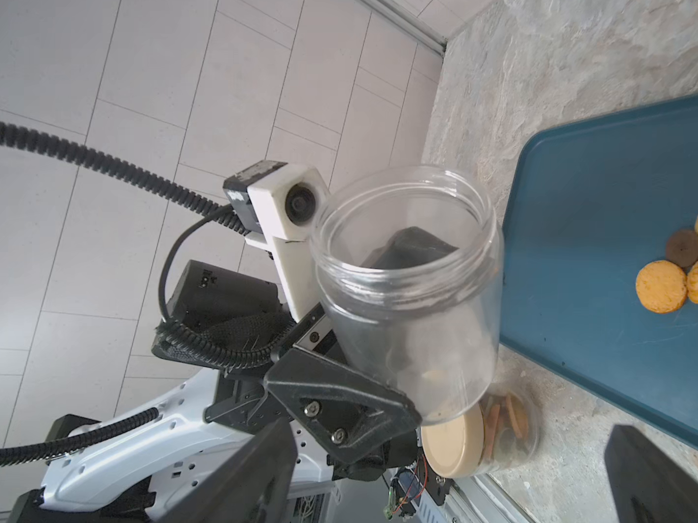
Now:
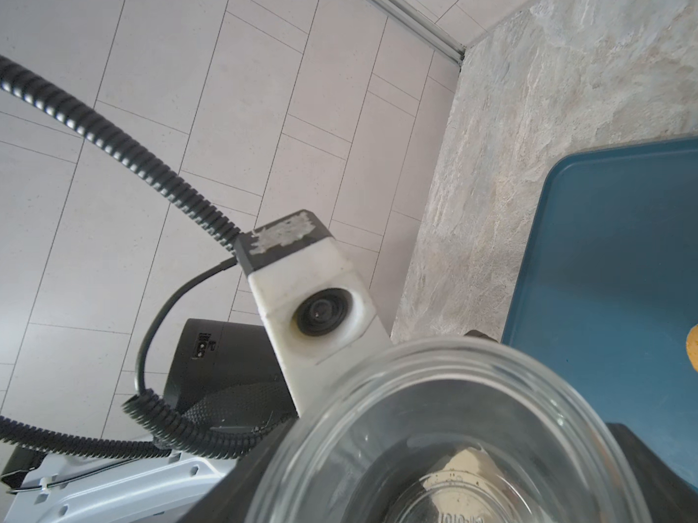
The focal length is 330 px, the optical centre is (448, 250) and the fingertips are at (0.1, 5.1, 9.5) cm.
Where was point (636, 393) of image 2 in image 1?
[596, 333]
